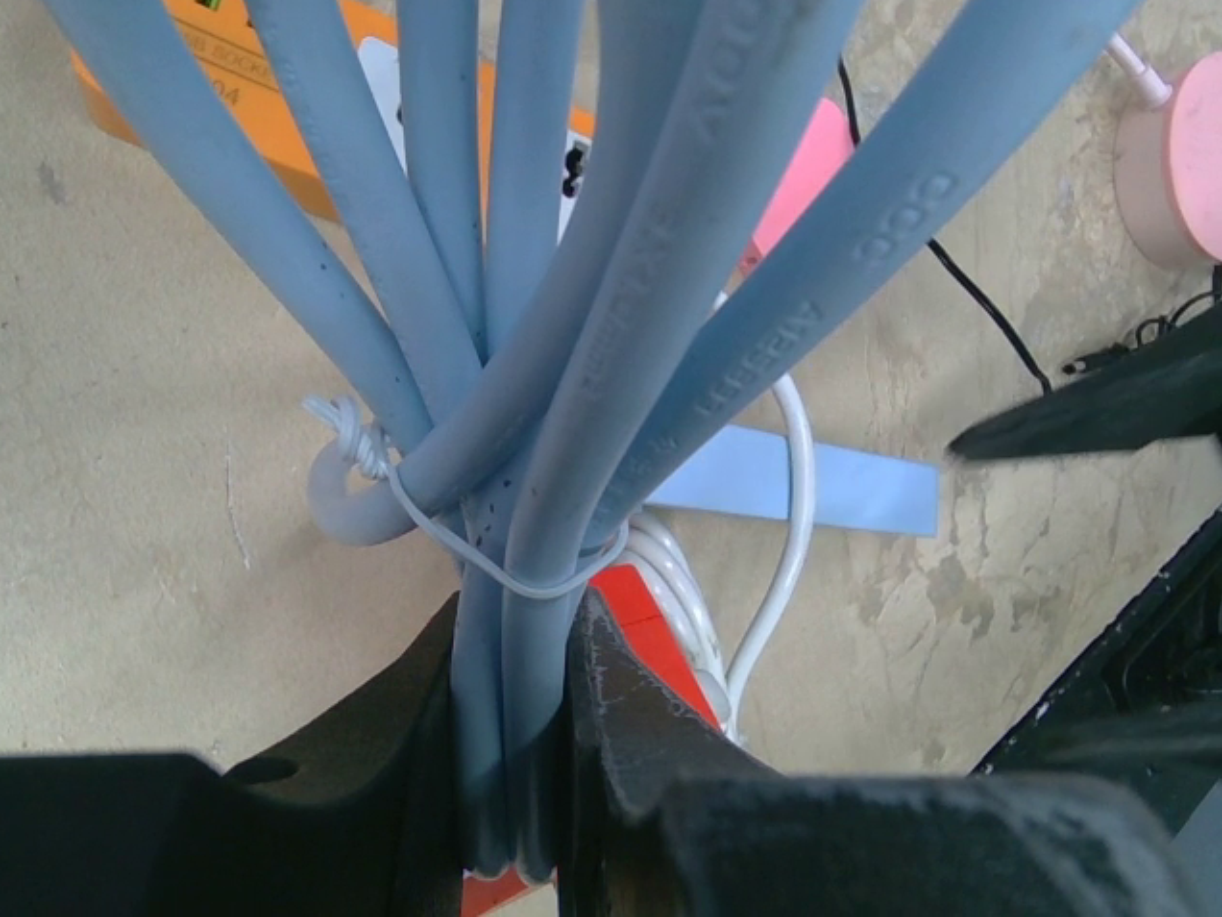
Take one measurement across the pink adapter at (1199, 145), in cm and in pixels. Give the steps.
Real size: about 9.4 cm
Endpoints: (1196, 64), (1204, 264)
Apparent size = sqrt((1204 - 1196)^2 + (264 - 64)^2) = 200 px
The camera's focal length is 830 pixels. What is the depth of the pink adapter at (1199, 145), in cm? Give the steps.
Distance = focal length * real size / apparent size = 830 * 9.4 / 200 = 39.0 cm
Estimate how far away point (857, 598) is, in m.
0.342
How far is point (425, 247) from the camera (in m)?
0.084
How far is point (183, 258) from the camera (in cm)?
22.9
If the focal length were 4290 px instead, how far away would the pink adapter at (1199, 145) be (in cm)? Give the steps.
Distance = focal length * real size / apparent size = 4290 * 9.4 / 200 = 201.6 cm
